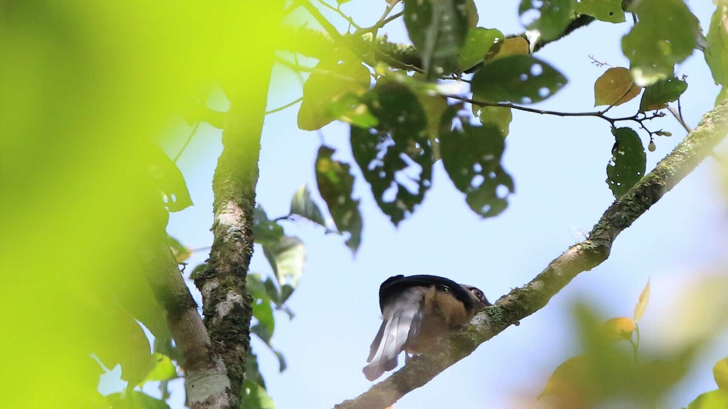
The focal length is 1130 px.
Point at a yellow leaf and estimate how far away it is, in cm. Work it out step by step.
Position in the image: (329, 92)
Endpoints: (297, 124), (359, 63)
Span in pixels = sqrt((359 - 297)^2 + (124 - 63)^2) = 87 px
Real span: about 8.0 cm
Depth = focal length * real span / span in pixels = 1130 * 8.0 / 87 = 103.9 cm
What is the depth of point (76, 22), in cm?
70.9
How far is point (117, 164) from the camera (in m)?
0.706
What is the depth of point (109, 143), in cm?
70.7
